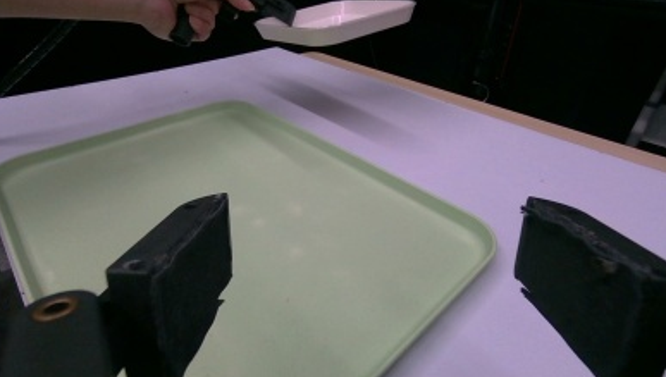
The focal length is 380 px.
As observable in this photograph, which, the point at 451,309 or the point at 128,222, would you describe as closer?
the point at 451,309

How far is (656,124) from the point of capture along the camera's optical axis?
4.696 feet

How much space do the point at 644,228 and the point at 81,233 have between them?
45.2 centimetres

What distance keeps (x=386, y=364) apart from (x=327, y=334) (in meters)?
0.039

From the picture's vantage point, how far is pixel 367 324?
0.736ft

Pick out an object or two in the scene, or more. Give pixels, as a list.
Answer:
- dish (338, 21)

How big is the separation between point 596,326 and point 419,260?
20.1cm

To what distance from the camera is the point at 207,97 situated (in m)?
0.537

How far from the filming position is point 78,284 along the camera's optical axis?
24.8 cm

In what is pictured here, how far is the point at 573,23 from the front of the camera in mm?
1326

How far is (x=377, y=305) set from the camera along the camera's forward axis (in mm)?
236

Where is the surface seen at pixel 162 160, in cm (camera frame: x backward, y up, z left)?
(-37.8, 2.8, 17.2)

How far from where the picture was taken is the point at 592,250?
0.069m

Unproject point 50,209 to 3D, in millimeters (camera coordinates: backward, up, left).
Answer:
(-312, -17, 236)

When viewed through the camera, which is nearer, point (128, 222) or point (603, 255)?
point (603, 255)

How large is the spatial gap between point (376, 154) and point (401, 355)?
9.32 inches

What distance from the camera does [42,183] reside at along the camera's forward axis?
0.343 metres

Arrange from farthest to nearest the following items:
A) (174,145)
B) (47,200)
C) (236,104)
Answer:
(236,104)
(174,145)
(47,200)
